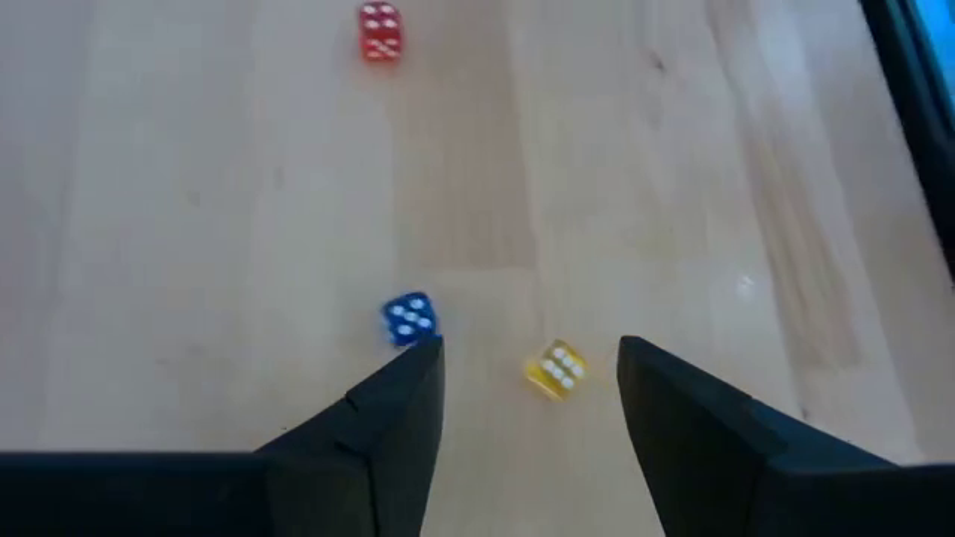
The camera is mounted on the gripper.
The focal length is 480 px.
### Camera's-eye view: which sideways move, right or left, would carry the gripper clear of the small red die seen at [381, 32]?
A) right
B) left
A

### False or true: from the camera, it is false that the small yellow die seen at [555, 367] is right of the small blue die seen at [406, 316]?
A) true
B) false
B

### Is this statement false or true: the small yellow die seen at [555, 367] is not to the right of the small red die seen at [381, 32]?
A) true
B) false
B

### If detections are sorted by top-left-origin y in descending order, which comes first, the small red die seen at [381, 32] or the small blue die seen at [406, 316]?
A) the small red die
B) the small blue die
B

